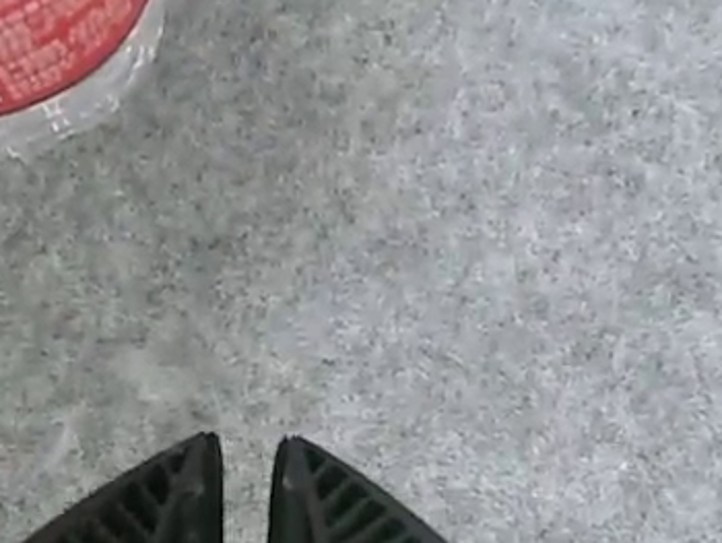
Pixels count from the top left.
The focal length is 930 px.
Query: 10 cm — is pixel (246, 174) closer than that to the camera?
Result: no
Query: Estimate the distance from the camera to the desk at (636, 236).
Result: 19.8 cm
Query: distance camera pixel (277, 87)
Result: 18.7 cm
